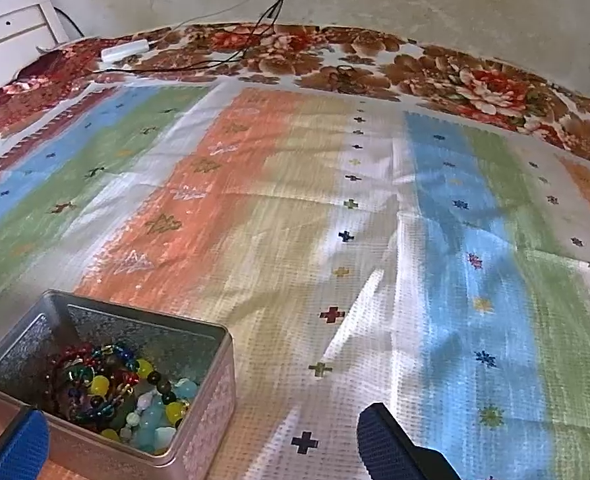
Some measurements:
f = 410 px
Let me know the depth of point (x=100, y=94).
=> 79.7 cm or so.
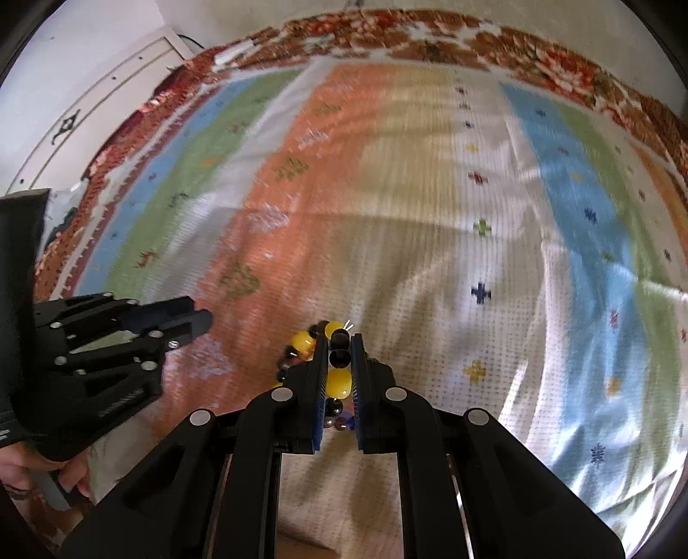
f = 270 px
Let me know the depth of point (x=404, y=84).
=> 32.4 cm or so.
